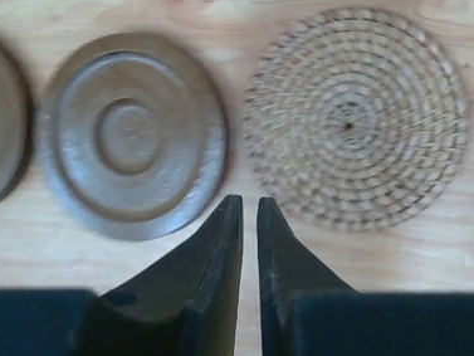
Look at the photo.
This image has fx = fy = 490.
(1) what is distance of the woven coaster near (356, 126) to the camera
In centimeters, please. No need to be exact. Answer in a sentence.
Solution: It's 23 centimeters away.
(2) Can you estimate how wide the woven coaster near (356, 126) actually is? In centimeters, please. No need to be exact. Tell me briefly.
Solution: About 11 centimeters.
